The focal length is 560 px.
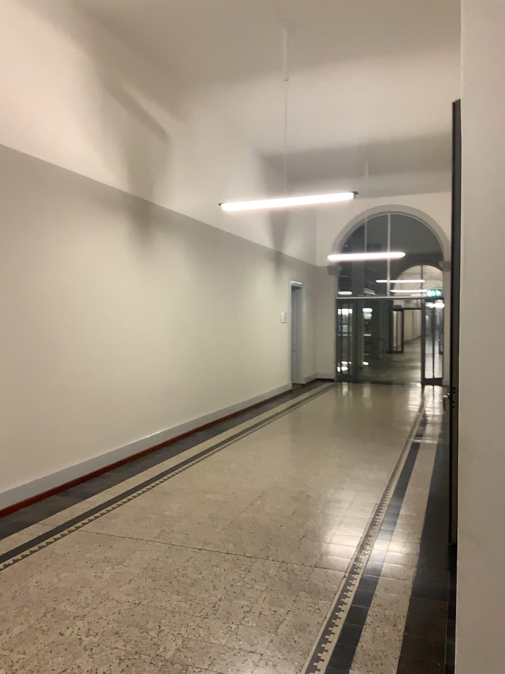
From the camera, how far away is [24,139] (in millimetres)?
4930

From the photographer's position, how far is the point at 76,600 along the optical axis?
10.2 feet

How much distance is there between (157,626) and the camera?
284 cm

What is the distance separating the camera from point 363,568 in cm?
350

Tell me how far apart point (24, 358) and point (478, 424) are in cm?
426

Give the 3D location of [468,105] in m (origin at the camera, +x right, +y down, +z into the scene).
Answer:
(0.51, -0.52, 1.31)

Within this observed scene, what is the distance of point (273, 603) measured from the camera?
3.08 metres

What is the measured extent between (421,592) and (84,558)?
82.5 inches

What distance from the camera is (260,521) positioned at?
14.1 feet

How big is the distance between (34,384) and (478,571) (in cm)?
430

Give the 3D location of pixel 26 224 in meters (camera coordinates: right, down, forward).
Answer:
(-1.95, -0.91, 4.86)

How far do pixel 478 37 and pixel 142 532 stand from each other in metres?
3.76

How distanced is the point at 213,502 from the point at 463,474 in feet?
12.1

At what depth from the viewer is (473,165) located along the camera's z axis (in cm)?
127

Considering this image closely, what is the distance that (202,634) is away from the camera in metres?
2.78

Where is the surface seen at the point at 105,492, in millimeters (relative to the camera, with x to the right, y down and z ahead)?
(-1298, 1443, 4984)

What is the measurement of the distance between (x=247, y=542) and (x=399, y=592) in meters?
1.13

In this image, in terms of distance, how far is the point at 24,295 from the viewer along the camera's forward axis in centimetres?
477
